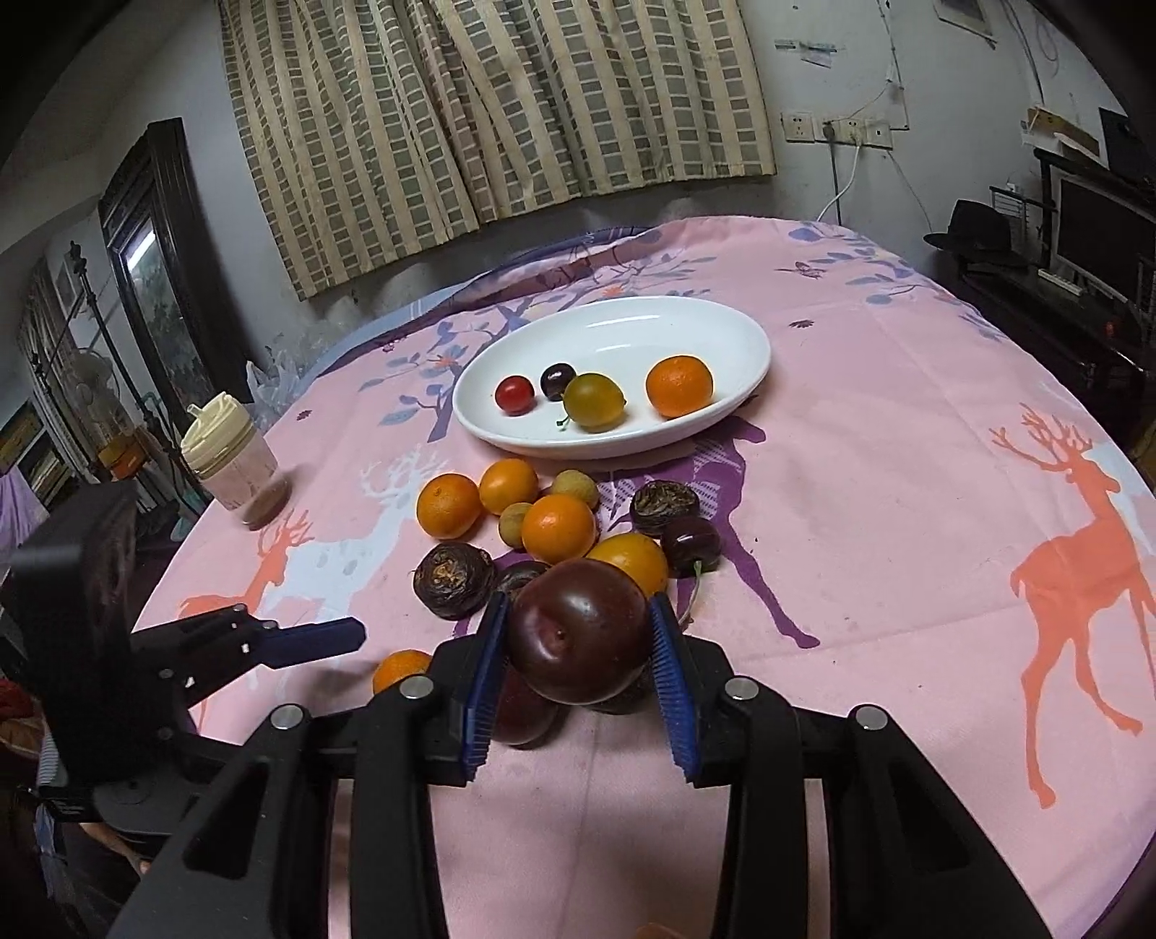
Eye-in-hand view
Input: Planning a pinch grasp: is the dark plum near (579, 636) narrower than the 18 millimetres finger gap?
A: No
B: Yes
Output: A
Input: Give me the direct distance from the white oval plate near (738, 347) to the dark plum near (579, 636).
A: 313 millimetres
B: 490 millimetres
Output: A
